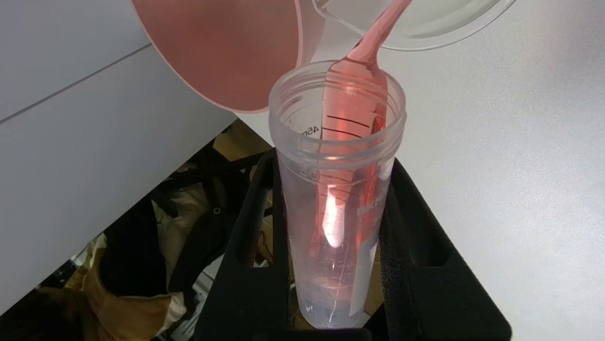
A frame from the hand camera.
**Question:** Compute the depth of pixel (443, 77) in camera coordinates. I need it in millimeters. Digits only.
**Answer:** 245

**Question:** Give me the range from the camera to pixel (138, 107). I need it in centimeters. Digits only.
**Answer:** 49.4

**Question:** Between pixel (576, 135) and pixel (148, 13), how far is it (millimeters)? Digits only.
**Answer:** 298

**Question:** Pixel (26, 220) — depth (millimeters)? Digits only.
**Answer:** 454

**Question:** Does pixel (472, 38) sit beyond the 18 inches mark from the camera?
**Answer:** nope

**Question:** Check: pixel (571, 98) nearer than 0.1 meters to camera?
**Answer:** nope

